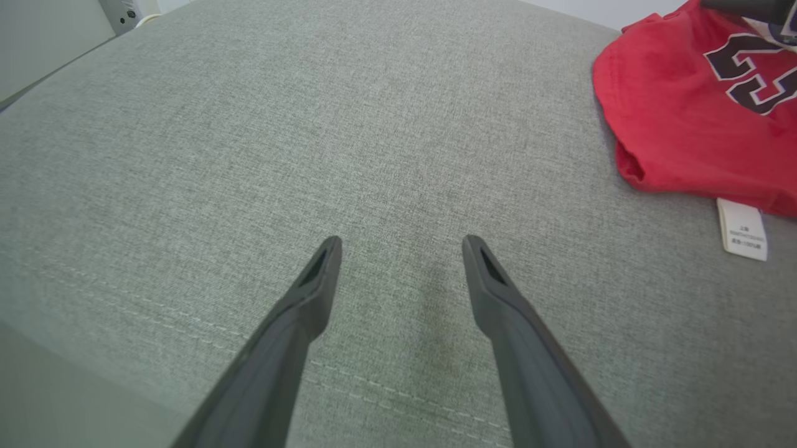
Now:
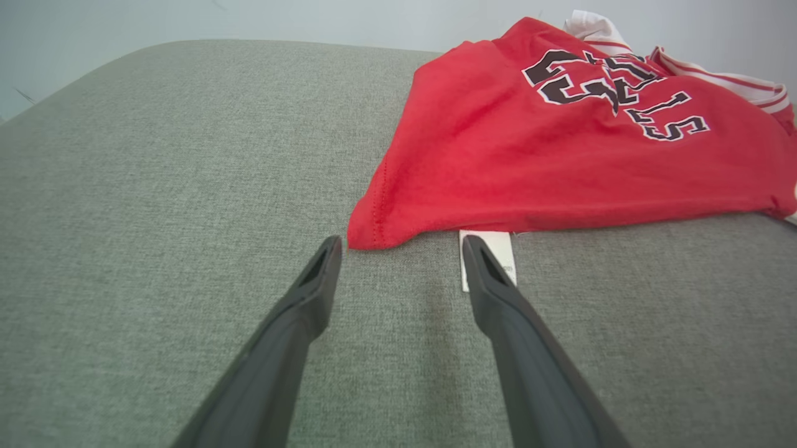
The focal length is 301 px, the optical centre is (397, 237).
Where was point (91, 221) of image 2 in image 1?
[301, 86]
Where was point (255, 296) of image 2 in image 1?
[435, 177]
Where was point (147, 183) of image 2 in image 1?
[344, 68]
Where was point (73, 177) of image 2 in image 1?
[281, 49]
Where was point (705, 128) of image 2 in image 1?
out of view
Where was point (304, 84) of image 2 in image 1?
[471, 18]
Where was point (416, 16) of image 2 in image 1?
out of view
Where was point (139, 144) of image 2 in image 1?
[334, 36]
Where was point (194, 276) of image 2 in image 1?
[386, 149]
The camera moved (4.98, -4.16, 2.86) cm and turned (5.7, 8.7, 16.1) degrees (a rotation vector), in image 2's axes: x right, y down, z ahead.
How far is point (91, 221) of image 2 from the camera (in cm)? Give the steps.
Match in image 1: (301, 86)
Lens distortion: too large to triangulate
Depth by eye ~ 14.3 cm
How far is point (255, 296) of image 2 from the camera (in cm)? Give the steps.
Match in image 1: (435, 177)
Lens distortion: small
With the camera's turn undone = (435, 177) rotated by (-5.7, -8.7, -16.1) degrees = (376, 206)
Parallax in x = 376 - 255 = 121 px
Pixels from centre = 376 - 397 = -21 px
Depth = (focal length * move right - pixels from centre * move ahead) / parallax = (301 * 4.98 - (-21) * 2.86) / 121 = (1498.98 - (-60.06)) / 121 = 1559.04 / 121 = 12.9 cm
